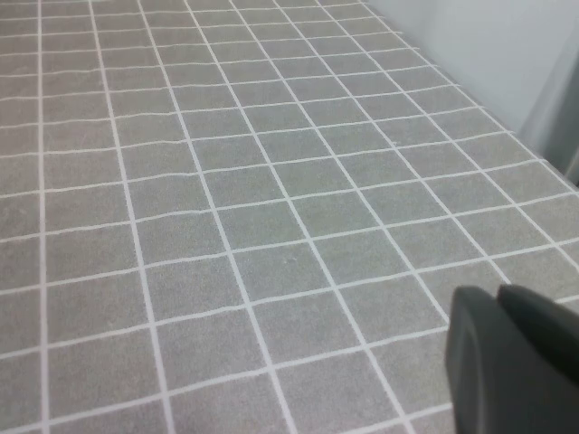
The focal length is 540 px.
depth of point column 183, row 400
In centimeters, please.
23.9 centimeters.
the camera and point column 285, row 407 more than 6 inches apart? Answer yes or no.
Yes
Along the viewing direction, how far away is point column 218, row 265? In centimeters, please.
Estimated at 30.2 centimeters.
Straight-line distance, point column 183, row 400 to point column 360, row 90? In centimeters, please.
Roughly 32.0 centimeters.
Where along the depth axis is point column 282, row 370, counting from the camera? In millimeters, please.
Roughly 255 millimeters from the viewpoint.
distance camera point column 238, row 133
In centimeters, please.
Estimated at 40.4 centimeters.
